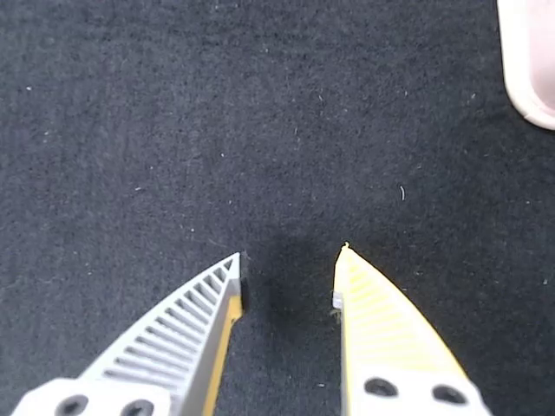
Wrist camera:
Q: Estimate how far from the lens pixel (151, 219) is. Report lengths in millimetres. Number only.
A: 149
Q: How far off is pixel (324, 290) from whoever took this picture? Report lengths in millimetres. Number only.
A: 143
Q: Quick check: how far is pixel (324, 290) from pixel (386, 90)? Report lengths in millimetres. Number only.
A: 79
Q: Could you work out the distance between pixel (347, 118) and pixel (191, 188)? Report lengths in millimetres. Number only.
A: 65
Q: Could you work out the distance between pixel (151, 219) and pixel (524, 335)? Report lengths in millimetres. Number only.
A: 141
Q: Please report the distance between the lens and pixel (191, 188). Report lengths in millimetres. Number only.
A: 149
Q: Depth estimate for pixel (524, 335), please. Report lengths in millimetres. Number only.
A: 138
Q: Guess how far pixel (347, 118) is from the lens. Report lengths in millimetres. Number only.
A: 149
